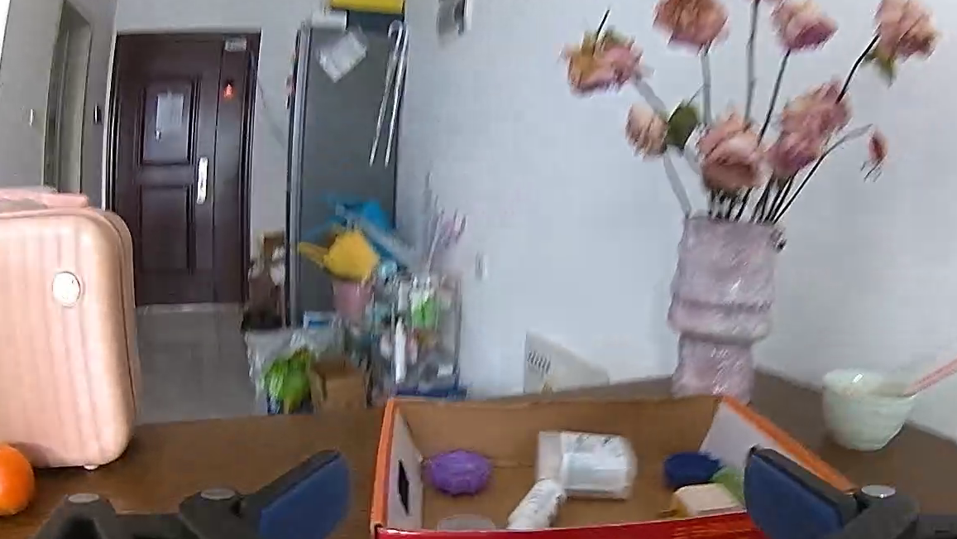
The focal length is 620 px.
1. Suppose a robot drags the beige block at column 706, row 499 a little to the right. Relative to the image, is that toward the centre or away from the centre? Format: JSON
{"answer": "away from the centre"}
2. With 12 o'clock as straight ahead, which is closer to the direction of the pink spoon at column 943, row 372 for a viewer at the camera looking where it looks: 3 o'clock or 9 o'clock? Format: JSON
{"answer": "3 o'clock"}
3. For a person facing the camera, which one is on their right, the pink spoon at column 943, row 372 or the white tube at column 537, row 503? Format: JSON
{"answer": "the white tube"}
